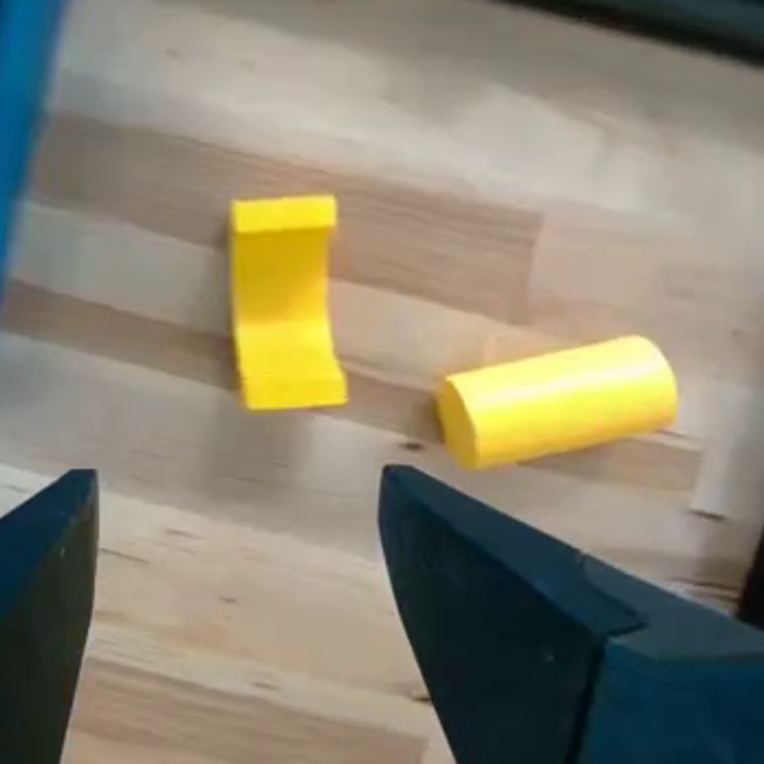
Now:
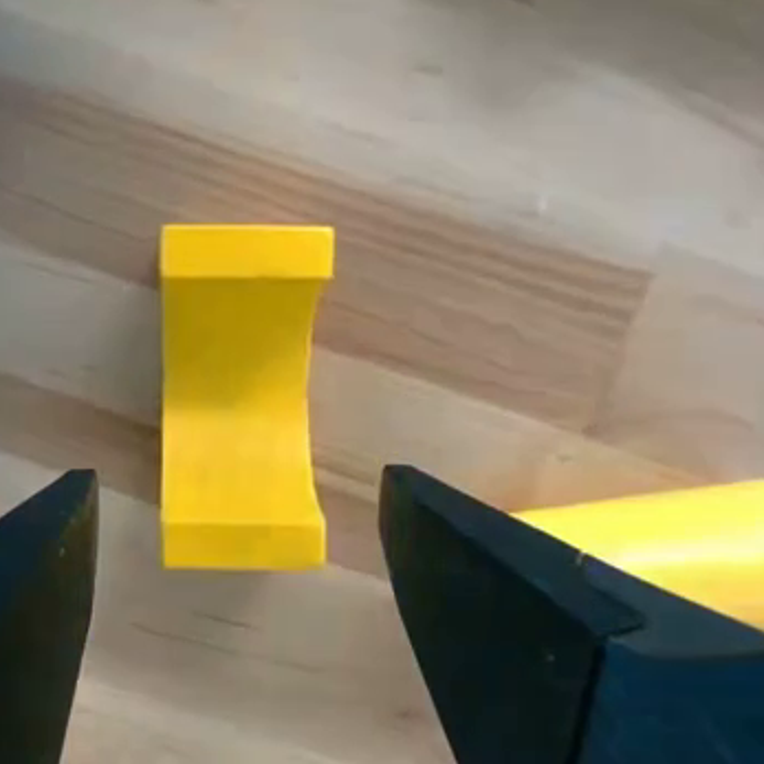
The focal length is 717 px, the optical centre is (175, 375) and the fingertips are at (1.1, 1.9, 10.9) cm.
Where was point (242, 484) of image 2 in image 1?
[291, 360]
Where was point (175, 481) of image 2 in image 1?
[247, 359]
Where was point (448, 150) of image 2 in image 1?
[406, 147]
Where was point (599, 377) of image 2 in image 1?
[517, 284]
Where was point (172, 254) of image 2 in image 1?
[243, 219]
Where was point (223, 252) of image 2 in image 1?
[272, 215]
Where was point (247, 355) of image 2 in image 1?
[289, 282]
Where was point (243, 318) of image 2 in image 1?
[282, 259]
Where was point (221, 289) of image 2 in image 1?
[269, 240]
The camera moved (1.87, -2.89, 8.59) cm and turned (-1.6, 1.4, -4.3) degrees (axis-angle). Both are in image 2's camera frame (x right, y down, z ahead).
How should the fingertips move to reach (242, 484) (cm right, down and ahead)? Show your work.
In image 1: (291, 360)
Lens distortion: small
With the camera's turn undone = (291, 360) rotated by (1.6, -1.4, 4.3) degrees = (275, 348)
Shift in y = 348 − 484 = -136 px
Pixels from centre = 348 − 375 = -27 px
Depth = (focal length × move down − pixels from centre × move ahead) / shift = (717 × (-2.89) − (-27) × 8.59) / (-136) = (-2072.13 − (-231.93)) / (-136) = -1840.2 / (-136) = 13.5 cm
Right of the camera = (x − centre x) × depth / focal length = (242 − 175) × 13.5 / 717 = 1.3 cm
Down from the camera = (y − centre y) × depth / focal length = (484 − 375) × 13.5 / 717 = 2.1 cm
Offset = (right, down, depth) − fingertips = (1.3, 2.1, 13.5) − (1.1, 1.9, 10.9) = (0.2, 0.2, 2.6) cm
Between the fingers? no
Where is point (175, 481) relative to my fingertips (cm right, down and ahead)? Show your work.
In image 1: (247, 359)
Lens distortion: small
With the camera's turn undone = (247, 359) rotated by (1.6, -1.4, 4.3) degrees = (231, 344)
Shift in y = 344 − 481 = -137 px
Pixels from centre = 344 − 375 = -31 px
Depth = (focal length × move down − pixels from centre × move ahead) / shift = (717 × (-2.89) − (-31) × 8.59) / (-137) = (-2072.13 − (-266.29)) / (-137) = -1805.84 / (-137) = 13.2 cm
Right of the camera = (x − centre x) × depth / focal length = (175 − 175) × 13.2 / 717 = 0.0 cm
Down from the camera = (y − centre y) × depth / focal length = (481 − 375) × 13.2 / 717 = 2.0 cm
Offset = (right, down, depth) − fingertips = (0.0, 2.0, 13.2) − (1.1, 1.9, 10.9) = (-1.1, 0.1, 2.3) cm
Between the fingers? no
